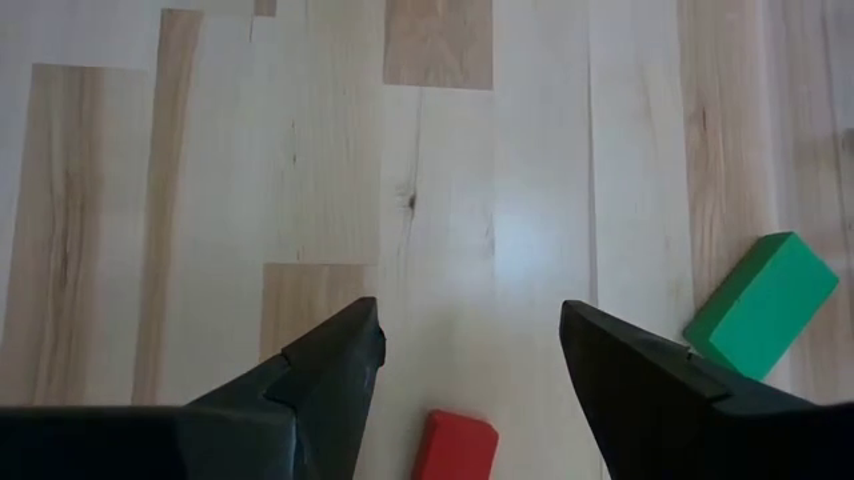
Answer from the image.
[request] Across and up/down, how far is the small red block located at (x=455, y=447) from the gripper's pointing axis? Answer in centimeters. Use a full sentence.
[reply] Aligning the claw with the small red block located at (x=455, y=447) in the gripper frame takes 0.3 cm to the left and 6.4 cm down.
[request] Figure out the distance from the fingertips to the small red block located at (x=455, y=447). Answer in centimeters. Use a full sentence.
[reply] The small red block located at (x=455, y=447) is located 6.7 cm from the end effector's fingertips.
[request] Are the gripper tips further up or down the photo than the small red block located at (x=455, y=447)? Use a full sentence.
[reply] The gripper tips are further up in the photo.
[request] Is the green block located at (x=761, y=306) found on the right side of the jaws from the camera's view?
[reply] Yes.
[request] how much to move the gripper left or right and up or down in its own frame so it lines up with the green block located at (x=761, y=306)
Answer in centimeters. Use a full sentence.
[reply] Aligning the claw with the green block located at (x=761, y=306) in the gripper frame takes 11.9 cm to the right and 2.8 cm down.
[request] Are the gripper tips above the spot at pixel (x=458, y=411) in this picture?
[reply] Yes.
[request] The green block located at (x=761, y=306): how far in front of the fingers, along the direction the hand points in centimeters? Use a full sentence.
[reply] Measured along the approach axis, the fingertips are short of the green block located at (x=761, y=306) by 5.5 cm.
